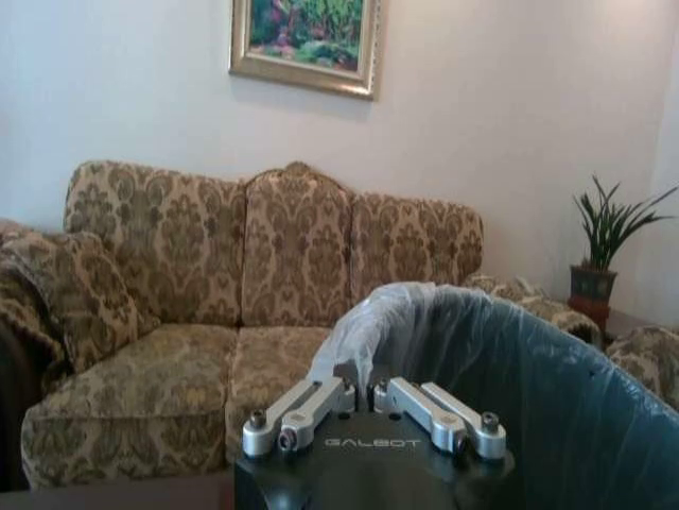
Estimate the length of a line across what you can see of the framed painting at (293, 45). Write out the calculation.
Physical size ≈ 81.1 cm
Edges: (231, 43), (377, 50)
Apparent size = √((377 - 231)² + (50 - 43)²) = 146 px
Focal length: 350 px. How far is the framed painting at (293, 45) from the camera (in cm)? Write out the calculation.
Distance from the camera = focal length · physical size / apparent size = 350 · 81.1 / 146 = 194.4 cm
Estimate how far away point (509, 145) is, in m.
2.27
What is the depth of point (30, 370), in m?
1.01
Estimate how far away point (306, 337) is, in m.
1.53
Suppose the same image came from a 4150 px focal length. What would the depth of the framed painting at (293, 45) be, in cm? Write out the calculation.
Distance from the camera = focal length · physical size / apparent size = 4150 · 81.1 / 146 = 2305.2 cm
